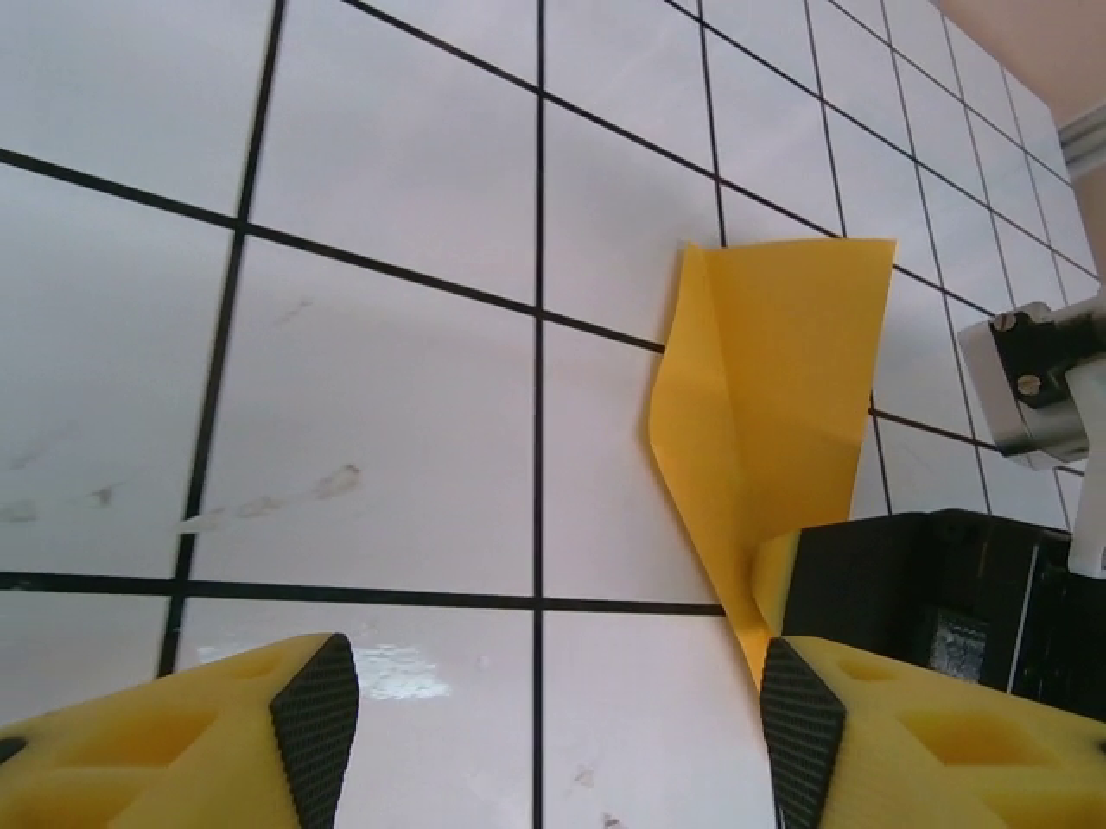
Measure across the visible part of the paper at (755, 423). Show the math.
Real size ~ 14.5 cm
Endpoints: (724, 609), (786, 242)
Size in pixels = sqrt((786 - 724)**2 + (609 - 242)**2) = 372 px
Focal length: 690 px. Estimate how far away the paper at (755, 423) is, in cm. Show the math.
Distance from the camera = focal length * real size / size in pixels = 690 * 14.5 / 372 = 26.9 cm
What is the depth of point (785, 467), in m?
0.263
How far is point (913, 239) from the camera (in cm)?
42.3
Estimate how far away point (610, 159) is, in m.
0.287
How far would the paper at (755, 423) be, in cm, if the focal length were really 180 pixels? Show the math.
Distance from the camera = focal length * real size / size in pixels = 180 * 14.5 / 372 = 7.0 cm
